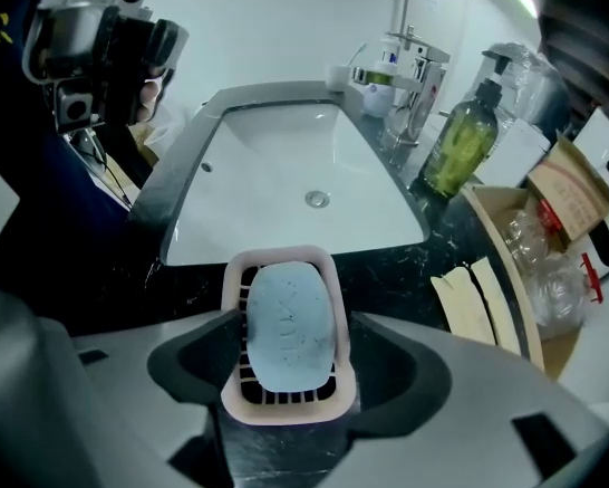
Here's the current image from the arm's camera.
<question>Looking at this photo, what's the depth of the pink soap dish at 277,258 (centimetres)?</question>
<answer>About 12.7 centimetres.</answer>
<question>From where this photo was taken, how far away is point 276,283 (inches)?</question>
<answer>Estimated at 4.0 inches.</answer>
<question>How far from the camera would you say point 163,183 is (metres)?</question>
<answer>It's roughly 0.198 metres from the lens.</answer>
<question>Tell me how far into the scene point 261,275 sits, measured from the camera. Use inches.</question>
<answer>It's about 4.1 inches away.</answer>
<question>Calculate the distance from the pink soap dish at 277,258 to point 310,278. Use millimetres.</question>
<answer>Straight line: 37 millimetres.</answer>
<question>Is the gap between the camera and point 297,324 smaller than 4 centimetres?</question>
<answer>No</answer>
